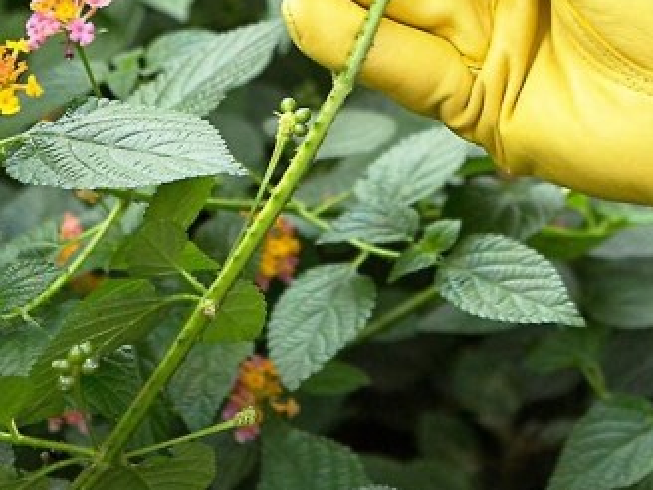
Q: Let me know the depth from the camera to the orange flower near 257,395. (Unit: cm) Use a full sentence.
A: The orange flower near 257,395 has a depth from the camera of 99 cm.
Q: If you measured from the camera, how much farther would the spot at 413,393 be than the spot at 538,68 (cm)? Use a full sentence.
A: From the camera, the spot at 413,393 is more distant than the spot at 538,68 by 26 cm.
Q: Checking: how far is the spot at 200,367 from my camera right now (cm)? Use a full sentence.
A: The photo places the spot at 200,367 at a depth of 97 cm.
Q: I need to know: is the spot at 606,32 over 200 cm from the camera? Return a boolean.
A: false
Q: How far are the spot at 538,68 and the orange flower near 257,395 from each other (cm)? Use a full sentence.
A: The estimated distance from the orange flower near 257,395 to the spot at 538,68 is 18 cm.
